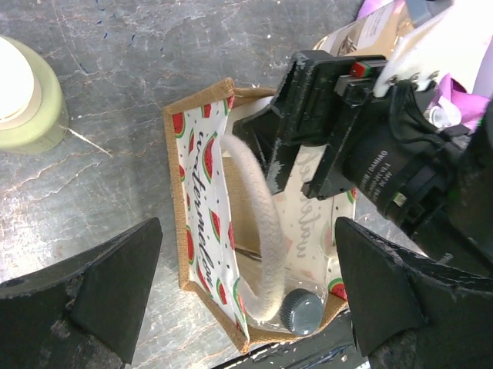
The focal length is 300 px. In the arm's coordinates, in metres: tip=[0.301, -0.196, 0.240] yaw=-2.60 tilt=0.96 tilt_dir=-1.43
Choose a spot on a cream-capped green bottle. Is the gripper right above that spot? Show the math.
Cream-capped green bottle: pixel (33, 108)
Spot straight below the gripper: (246, 222)
Error right in the picture ~ -0.095 m
Error up in the picture ~ 0.064 m
Picture right, in the arm's axes = (cos(yaw), sin(yaw)) = (cos(-2.60), sin(-2.60)) = (-0.857, -0.516)
Picture up, in the arm's axes = (-sin(yaw), cos(yaw)) = (0.516, -0.857)
Move = error right * picture right + error up * picture up = -0.095 * (-0.857, -0.516) + 0.064 * (0.516, -0.857) = (0.114, -0.006) m
New position = tip + move = (0.301, -0.196) + (0.114, -0.006) = (0.415, -0.202) m
Length of the move = sqrt(0.114**2 + (-0.006)**2) = 0.114 m
Lined up (within 0.02 m)? 0.114 >= 0.02, so no
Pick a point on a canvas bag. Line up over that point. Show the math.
Canvas bag: pixel (221, 215)
Spot straight below the gripper: (246, 222)
Error right in the picture ~ 0.028 m, after correcting for the viewing angle (in raw pixels, the point is left of the landing spot)
Error up in the picture ~ -0.008 m, after correcting for the viewing angle (in raw pixels, the point is above the landing spot)
Picture right, in the arm's axes = (cos(yaw), sin(yaw)) = (cos(-2.60), sin(-2.60)) = (-0.857, -0.516)
Picture up, in the arm's axes = (-sin(yaw), cos(yaw)) = (0.516, -0.857)
Move = error right * picture right + error up * picture up = 0.028 * (-0.857, -0.516) + (-0.008) * (0.516, -0.857) = (-0.028, -0.008) m
New position = tip + move = (0.301, -0.196) + (-0.028, -0.008) = (0.273, -0.204) m
Length of the move = sqrt((-0.028)**2 + (-0.008)**2) = 0.029 m
Lined up before moving (within 0.02 m)? 0.029 >= 0.02, so no
